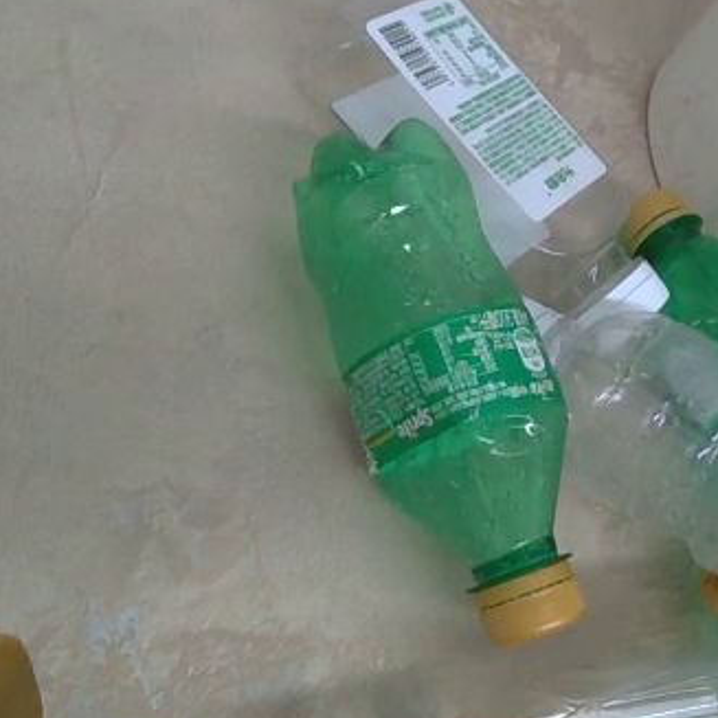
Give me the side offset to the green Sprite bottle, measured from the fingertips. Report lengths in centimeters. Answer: Looks like 0.5cm left.
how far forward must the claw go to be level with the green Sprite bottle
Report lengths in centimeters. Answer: About 13.9cm along the axis.
